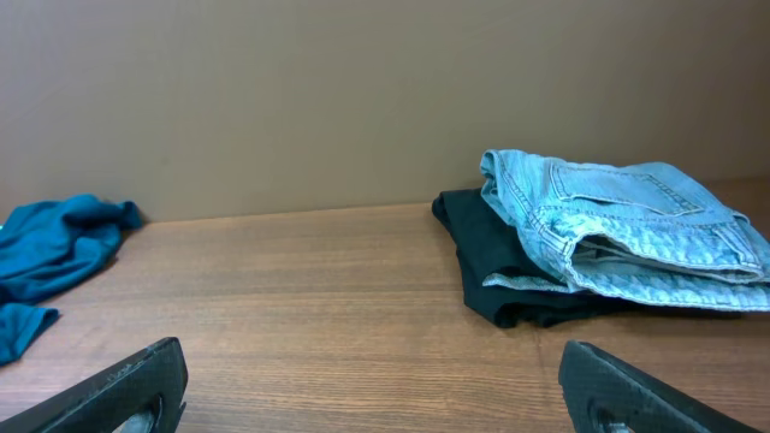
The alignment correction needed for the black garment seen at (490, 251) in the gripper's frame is 10.5 cm right and 12.1 cm down.
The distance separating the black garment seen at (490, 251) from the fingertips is 30.8 cm.
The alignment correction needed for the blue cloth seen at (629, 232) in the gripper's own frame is 22.3 cm right and 8.8 cm down.
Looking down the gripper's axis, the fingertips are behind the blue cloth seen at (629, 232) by 24.2 cm.
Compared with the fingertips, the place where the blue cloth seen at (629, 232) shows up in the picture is higher.
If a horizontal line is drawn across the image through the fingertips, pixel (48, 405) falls below it.
